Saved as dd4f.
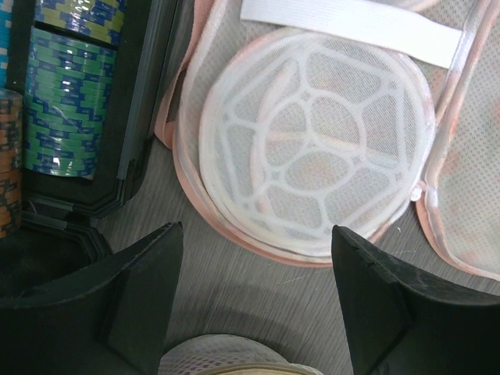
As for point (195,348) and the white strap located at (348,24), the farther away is point (195,348).
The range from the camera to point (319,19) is 21 cm.
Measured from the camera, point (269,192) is 23 cm away.
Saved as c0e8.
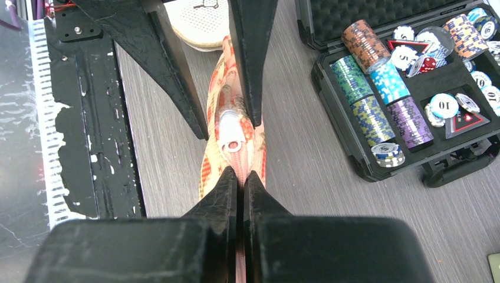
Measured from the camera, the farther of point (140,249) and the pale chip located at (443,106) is the pale chip located at (443,106).
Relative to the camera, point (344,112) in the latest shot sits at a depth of 37 cm.
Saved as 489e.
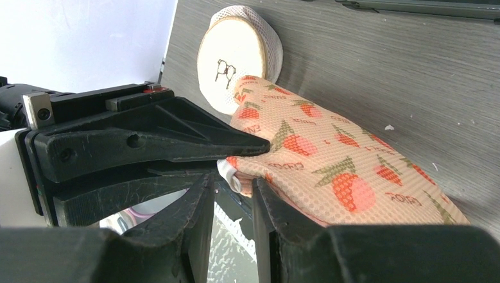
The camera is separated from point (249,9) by 44 cm.
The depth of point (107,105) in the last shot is 16 cm.
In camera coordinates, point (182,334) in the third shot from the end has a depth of 27 cm.
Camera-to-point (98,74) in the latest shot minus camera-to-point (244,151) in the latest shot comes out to 57 cm.
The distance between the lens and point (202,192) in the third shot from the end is 23 cm.
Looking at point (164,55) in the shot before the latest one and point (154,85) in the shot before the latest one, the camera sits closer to point (164,55) in the shot before the latest one.
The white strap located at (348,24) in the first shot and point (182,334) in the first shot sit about 26 cm from each other.
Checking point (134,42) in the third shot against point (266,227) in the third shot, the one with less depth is point (266,227) in the third shot.
